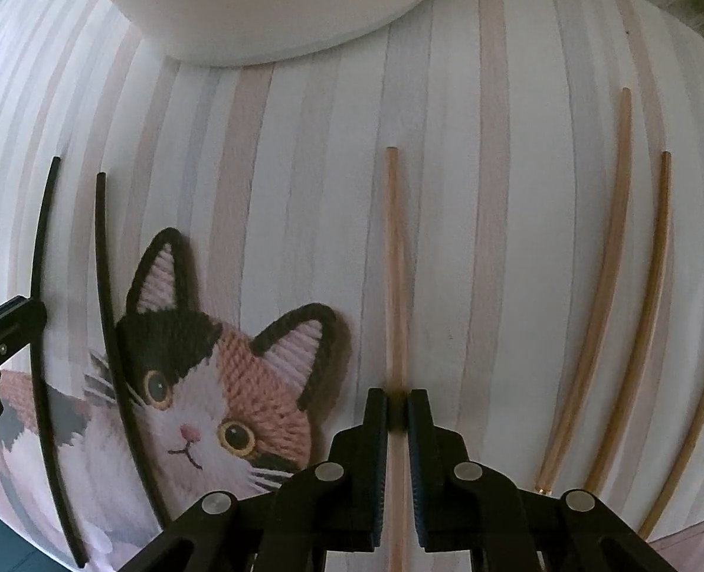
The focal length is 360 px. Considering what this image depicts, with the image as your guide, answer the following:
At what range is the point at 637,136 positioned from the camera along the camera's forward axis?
0.117 metres

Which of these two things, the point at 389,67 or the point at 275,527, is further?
the point at 389,67

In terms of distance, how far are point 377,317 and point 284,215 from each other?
4.9 centimetres

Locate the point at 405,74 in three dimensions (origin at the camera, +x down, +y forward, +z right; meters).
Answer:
(-0.082, 0.124, 0.018)

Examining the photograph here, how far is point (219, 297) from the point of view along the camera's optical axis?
0.425ft

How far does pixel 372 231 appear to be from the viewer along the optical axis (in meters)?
0.126

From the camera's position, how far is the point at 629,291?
119 mm

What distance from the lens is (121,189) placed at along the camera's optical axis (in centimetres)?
13.2

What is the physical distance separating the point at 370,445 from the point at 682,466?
177mm

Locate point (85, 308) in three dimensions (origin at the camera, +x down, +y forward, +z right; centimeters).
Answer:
(0.8, 13.4, -12.3)

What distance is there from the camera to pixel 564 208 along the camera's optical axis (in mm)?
121

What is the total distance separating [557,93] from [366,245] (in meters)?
0.104

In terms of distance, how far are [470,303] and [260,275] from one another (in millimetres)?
75

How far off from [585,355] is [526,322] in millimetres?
31

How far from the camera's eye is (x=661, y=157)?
0.116 m

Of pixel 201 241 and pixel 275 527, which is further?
pixel 201 241

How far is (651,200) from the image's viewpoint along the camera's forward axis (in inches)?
4.63

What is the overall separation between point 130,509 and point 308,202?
0.565 ft

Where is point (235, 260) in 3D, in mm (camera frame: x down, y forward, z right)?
(-10, 129, -43)

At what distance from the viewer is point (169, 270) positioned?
5.14 inches

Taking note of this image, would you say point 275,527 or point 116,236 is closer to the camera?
point 275,527
